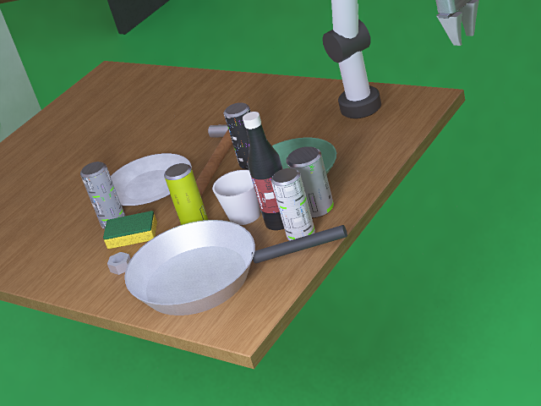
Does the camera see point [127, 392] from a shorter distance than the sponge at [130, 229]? nope
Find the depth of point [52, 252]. ~2.08 m
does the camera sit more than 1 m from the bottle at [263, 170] yep
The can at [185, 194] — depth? ~1.96 m
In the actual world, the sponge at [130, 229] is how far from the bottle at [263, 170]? ~0.31 m
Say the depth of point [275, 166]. ~1.89 m
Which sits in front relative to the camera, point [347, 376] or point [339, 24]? point [339, 24]
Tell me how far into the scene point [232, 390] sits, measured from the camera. ~2.65 m
